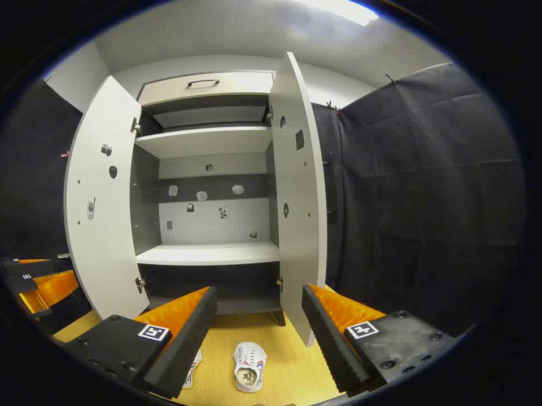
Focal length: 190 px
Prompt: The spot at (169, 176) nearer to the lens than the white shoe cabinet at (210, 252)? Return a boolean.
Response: False

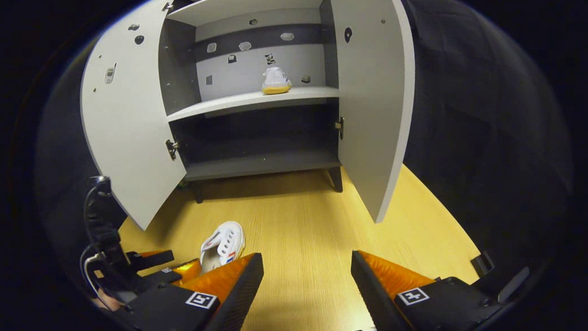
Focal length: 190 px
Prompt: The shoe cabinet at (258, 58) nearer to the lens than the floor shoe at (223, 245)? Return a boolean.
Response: False

